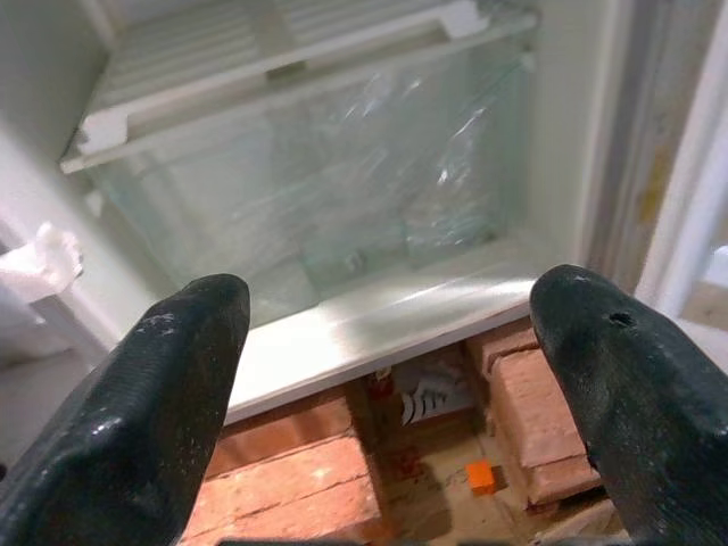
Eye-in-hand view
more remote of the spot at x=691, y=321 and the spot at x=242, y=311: the spot at x=691, y=321
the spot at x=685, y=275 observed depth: 10.2 in
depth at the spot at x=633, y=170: 13.1 in
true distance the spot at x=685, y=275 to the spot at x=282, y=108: 11.5 in
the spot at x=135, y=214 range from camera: 14.9 in
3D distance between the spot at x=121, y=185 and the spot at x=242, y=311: 12.5 in
